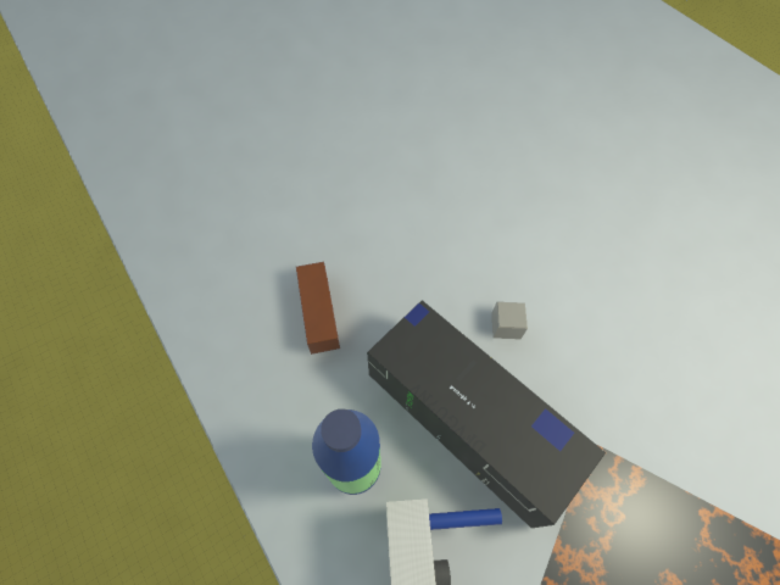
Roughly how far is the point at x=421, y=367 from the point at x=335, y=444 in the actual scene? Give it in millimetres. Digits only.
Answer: 163
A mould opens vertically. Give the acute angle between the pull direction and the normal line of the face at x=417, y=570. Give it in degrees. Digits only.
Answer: 0
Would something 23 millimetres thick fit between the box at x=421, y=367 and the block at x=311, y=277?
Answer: Yep
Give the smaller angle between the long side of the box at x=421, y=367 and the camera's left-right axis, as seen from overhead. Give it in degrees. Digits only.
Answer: 44
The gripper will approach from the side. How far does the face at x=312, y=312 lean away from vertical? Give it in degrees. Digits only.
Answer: 90
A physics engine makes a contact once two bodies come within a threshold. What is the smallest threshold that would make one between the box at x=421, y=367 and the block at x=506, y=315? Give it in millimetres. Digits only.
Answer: 54
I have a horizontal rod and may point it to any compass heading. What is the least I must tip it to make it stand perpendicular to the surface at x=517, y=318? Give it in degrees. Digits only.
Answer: 90
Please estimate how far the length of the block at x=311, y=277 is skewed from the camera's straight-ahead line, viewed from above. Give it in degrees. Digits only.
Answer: 14
